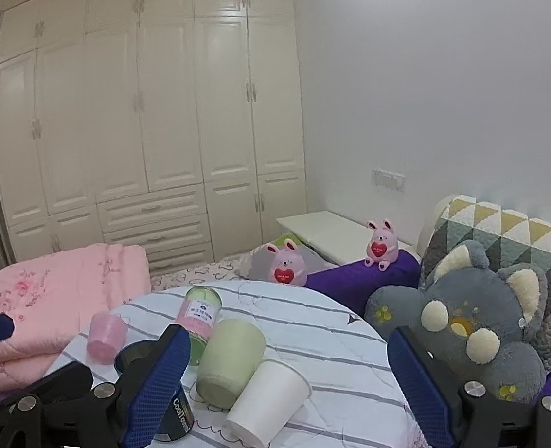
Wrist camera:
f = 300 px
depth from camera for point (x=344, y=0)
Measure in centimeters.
142.5
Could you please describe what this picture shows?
A bedroom with tall white cabinets, a pink-covered bed and plush toys, where a gripper is held over a round table with several cups or cylindrical containers on it.
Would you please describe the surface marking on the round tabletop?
The pale tabletop is marked with thin dark lines, like wooden planks.
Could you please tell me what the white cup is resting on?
The round table
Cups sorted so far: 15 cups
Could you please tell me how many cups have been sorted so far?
So far, 15 cups have been sorted.
